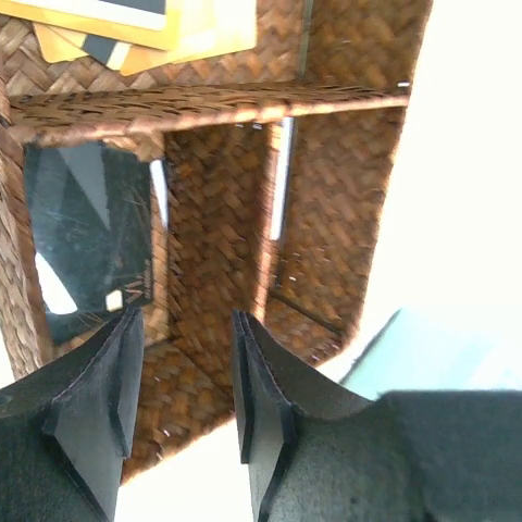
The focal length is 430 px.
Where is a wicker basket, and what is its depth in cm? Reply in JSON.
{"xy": [374, 42], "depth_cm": 21.4}
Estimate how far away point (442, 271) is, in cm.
54.5
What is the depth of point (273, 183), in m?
0.17
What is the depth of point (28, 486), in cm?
6.5
